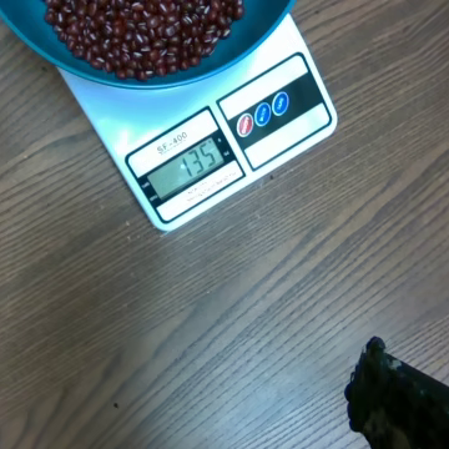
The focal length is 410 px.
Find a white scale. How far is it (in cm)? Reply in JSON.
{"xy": [198, 136], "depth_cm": 28.0}
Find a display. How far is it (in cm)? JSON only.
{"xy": [193, 164], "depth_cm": 28.4}
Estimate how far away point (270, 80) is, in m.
0.278
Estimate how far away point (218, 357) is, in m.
0.319
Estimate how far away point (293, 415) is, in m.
0.329
